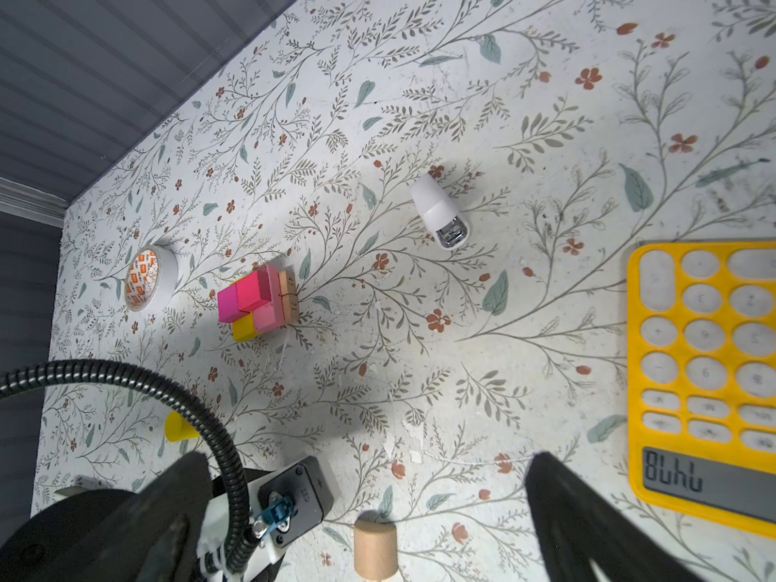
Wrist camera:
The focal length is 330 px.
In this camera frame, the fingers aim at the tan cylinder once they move down.
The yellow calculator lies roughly 21.0 cm from the fingertips.
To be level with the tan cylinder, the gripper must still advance 7.7 cm.
